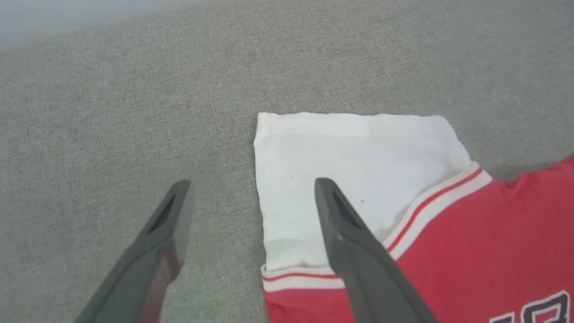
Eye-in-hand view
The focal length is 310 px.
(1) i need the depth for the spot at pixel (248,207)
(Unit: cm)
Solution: 21.7 centimeters
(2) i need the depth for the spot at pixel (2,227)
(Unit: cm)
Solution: 19.5 centimeters
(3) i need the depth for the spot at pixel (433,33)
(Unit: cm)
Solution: 28.5 centimeters
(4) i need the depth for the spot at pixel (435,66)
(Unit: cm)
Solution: 27.1 centimeters
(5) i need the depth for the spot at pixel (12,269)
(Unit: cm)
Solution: 18.8 centimeters
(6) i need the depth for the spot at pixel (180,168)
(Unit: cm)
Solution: 21.9 centimeters
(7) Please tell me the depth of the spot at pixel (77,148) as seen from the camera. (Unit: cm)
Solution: 21.5 centimeters
